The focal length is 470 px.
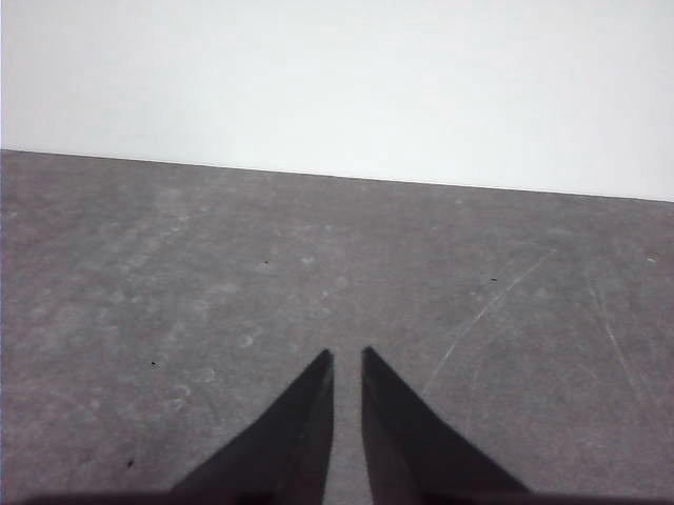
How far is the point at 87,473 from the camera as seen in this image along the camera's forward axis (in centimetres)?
24.8

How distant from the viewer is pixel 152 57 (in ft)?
2.101

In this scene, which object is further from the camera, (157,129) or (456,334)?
(157,129)

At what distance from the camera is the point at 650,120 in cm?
64.0

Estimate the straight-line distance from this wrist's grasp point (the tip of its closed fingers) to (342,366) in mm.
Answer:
220

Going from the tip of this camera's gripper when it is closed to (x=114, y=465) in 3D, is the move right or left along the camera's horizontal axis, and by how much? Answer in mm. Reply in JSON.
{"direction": "left", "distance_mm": 124}

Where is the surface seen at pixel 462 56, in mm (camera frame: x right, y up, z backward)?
(152, 253, -618)

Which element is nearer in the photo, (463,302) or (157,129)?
(463,302)

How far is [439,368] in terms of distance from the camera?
0.343 meters

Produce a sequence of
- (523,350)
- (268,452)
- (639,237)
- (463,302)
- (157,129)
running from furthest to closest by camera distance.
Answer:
1. (157,129)
2. (639,237)
3. (463,302)
4. (523,350)
5. (268,452)

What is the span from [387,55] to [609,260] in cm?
36.9

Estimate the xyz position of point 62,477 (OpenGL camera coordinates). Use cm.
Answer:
(-14.6, -11.7, -24.5)

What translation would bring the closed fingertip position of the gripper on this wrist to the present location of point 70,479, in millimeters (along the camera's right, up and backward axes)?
(-143, -88, -121)

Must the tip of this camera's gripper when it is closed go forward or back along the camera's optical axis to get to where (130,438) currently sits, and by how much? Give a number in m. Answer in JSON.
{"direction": "forward", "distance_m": 0.147}

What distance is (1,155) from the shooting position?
69.3 centimetres

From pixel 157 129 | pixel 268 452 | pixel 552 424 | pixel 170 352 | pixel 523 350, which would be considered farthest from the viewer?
pixel 157 129

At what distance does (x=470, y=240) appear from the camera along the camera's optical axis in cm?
54.3

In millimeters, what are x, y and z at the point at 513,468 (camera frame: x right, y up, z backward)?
(95, -124, -271)

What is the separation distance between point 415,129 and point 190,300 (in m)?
0.411

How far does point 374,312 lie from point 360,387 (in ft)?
0.296

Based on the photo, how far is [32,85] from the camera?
26.29 inches

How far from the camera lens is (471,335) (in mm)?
381

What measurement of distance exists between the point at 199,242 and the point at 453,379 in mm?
294

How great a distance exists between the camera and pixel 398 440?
0.079 metres

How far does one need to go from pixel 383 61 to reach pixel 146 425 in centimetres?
52.2

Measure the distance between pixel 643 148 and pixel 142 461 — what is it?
0.704 meters

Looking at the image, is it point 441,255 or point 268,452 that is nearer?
point 268,452
